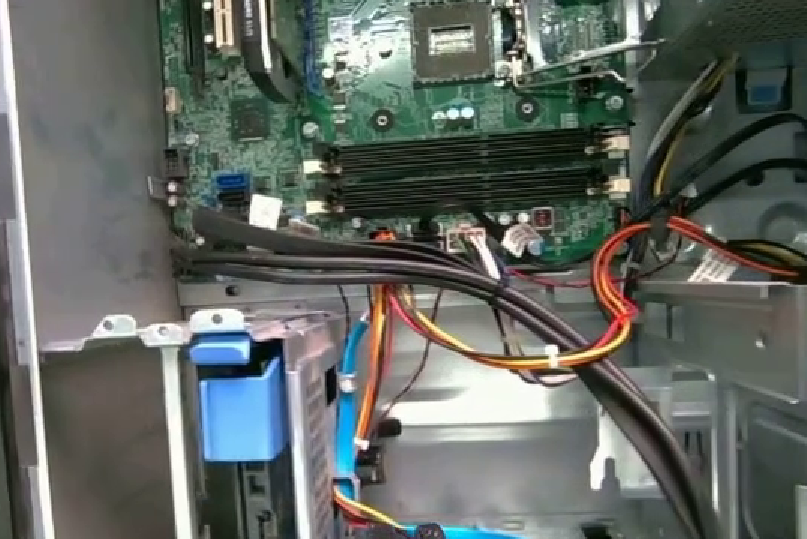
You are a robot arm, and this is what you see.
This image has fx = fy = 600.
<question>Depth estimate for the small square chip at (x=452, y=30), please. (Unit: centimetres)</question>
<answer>30.5 centimetres</answer>
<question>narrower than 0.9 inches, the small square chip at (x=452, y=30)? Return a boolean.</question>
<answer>false</answer>
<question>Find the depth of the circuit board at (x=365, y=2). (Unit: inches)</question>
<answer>12.3 inches</answer>
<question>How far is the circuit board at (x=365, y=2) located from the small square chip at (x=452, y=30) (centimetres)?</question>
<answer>4.9 centimetres</answer>
